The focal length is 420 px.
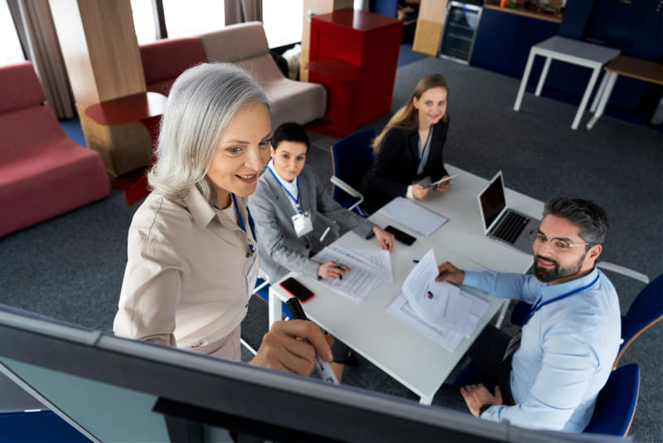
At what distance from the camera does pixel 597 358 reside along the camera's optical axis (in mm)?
1462

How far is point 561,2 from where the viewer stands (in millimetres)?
6637

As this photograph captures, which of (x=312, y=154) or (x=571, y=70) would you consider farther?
(x=571, y=70)

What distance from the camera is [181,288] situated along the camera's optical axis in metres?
1.05

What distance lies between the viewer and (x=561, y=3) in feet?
21.8

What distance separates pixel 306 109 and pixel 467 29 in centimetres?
419

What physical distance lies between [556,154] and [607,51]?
78.1 inches

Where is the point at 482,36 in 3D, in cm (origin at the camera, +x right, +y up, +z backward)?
(262, 321, -725)

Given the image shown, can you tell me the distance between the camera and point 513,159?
4.99 meters

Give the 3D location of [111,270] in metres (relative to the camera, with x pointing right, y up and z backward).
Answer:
(-1.63, -0.36, -3.10)

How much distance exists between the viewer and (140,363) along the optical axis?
48 centimetres

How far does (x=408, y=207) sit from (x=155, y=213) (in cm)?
182

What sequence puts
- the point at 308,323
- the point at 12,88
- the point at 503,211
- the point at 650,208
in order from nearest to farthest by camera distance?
the point at 308,323 → the point at 503,211 → the point at 12,88 → the point at 650,208

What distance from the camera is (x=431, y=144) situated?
3045mm

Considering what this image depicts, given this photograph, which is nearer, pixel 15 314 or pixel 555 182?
pixel 15 314

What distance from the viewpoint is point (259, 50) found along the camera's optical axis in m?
5.24

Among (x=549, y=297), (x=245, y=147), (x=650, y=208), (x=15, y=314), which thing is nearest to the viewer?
(x=15, y=314)

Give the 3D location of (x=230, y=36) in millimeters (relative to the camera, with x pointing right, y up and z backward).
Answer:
(-1181, 2172, -4906)

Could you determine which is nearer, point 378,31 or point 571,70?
point 378,31

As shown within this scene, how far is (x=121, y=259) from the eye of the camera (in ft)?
10.5

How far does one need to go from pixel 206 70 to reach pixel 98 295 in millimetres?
2396

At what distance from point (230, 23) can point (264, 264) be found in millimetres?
4827

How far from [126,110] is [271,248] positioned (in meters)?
2.37
